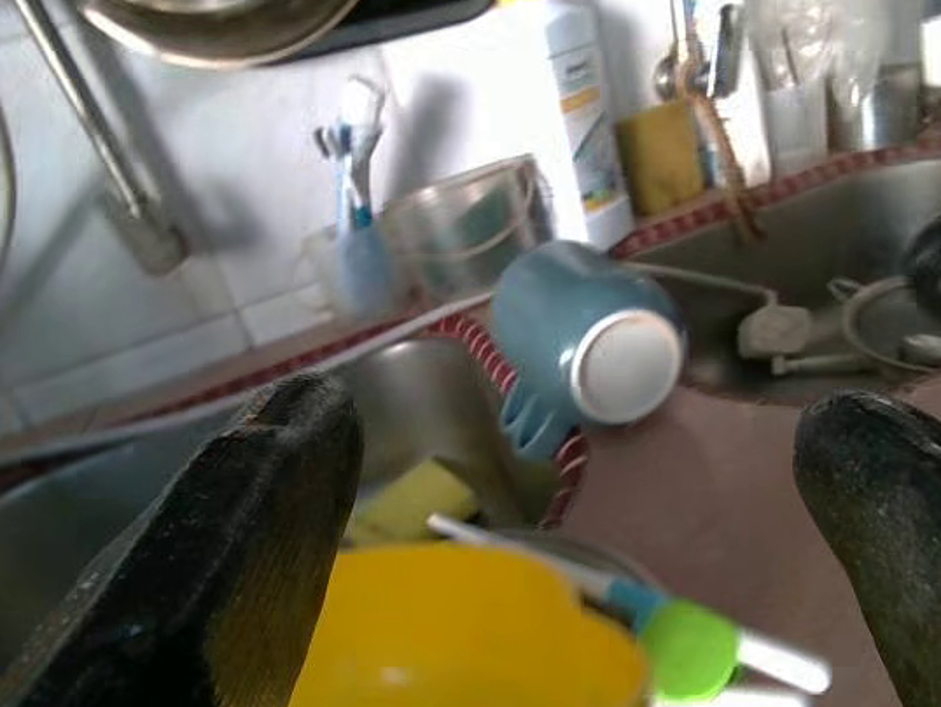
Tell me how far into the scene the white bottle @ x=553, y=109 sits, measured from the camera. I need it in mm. 535
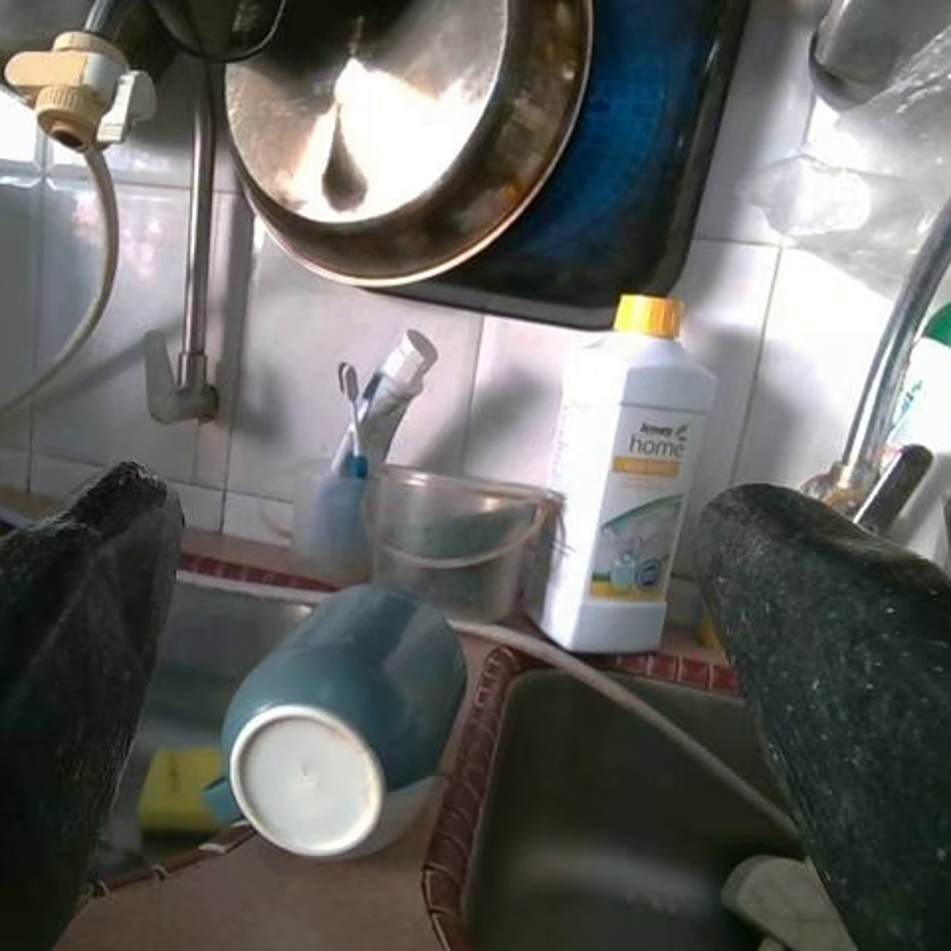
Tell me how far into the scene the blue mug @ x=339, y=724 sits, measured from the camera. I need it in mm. 264
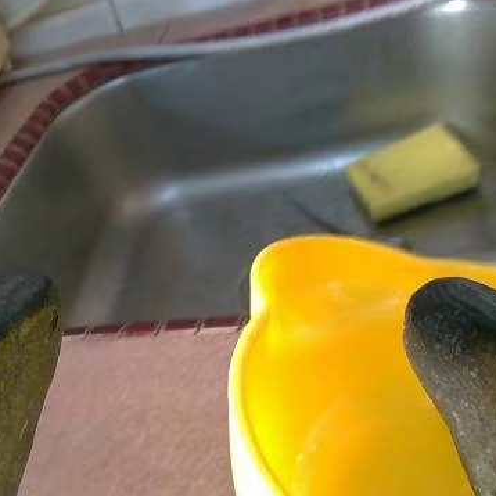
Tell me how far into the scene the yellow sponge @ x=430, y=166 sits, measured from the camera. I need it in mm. 471
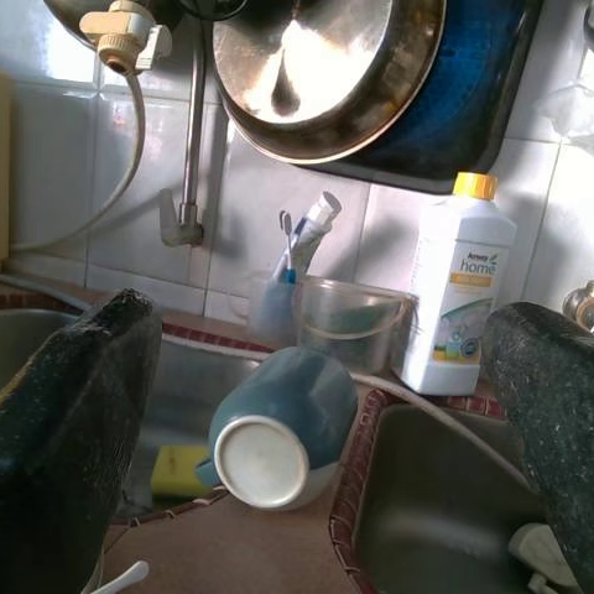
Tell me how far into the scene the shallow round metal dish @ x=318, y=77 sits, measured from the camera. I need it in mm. 503
